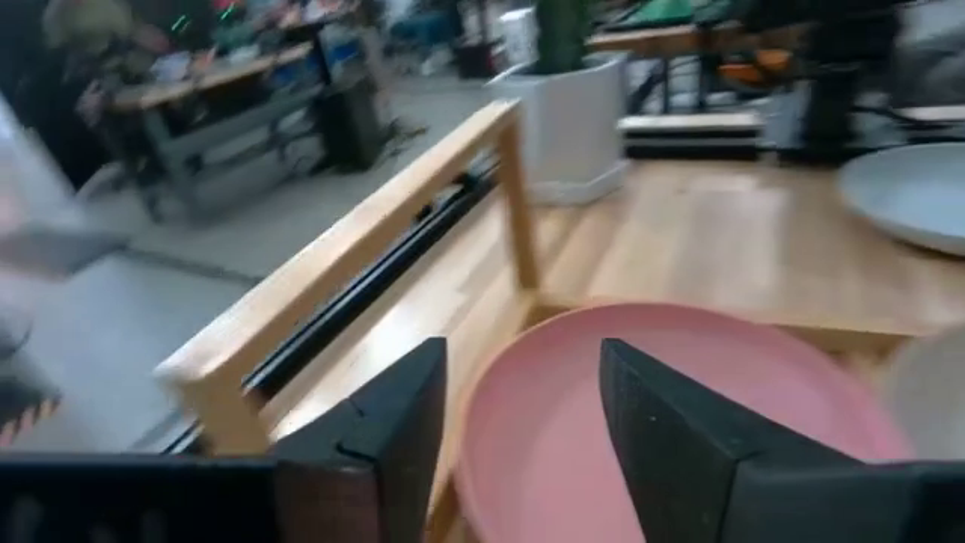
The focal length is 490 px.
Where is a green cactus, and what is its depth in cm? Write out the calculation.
Pixel: (564, 23)
Edges: (537, 37), (587, 37)
Size in the image = 587 - 537 = 50 px
Actual size ≈ 5.3 cm
Depth = focal length * actual size / size in the image = 490 * 5.3 / 50 = 51.9 cm
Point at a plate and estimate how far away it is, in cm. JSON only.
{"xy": [540, 489], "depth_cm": 23.8}
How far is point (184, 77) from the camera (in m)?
2.752
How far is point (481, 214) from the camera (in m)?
0.566
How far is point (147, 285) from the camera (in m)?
2.348
